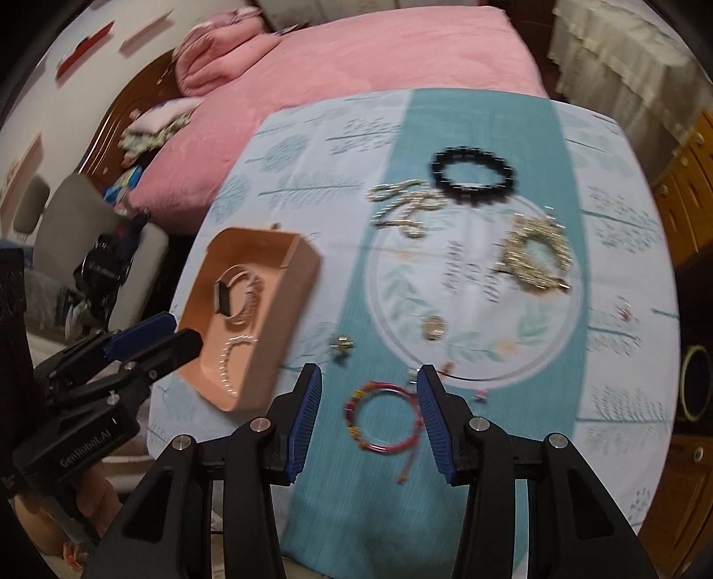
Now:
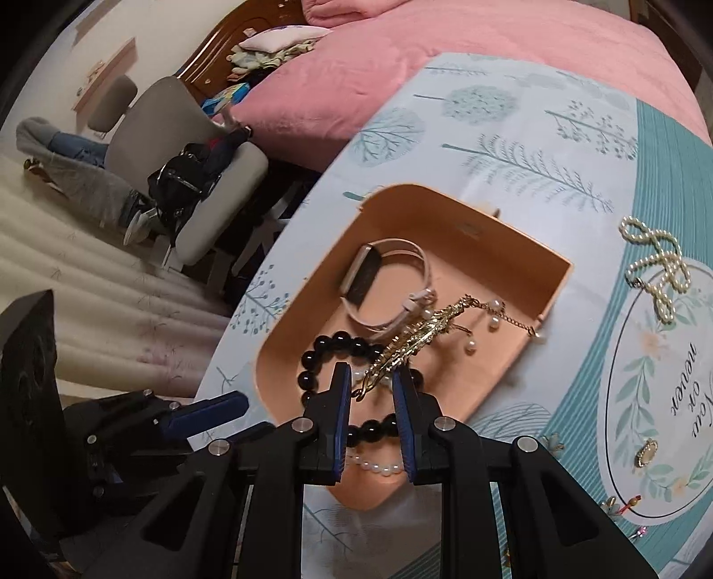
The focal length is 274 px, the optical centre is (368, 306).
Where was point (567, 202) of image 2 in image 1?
[331, 198]
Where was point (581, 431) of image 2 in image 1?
[365, 328]
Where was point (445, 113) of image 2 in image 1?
[262, 169]
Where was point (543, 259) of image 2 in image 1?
[290, 238]
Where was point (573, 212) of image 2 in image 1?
[333, 202]
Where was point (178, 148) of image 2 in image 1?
[93, 241]
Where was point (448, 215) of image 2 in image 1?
[249, 237]
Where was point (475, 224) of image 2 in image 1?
[264, 238]
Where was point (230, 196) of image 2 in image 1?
[144, 275]
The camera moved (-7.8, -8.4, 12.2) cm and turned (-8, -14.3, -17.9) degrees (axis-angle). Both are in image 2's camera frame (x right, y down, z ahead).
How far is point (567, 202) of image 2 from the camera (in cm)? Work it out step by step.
Same point in image 1: (331, 198)
Lens distortion: too large to triangulate
Depth ≈ 15.8 cm
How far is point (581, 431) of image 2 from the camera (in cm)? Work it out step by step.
Same point in image 1: (365, 328)
Lens distortion: too large to triangulate
Depth ≈ 11.9 cm
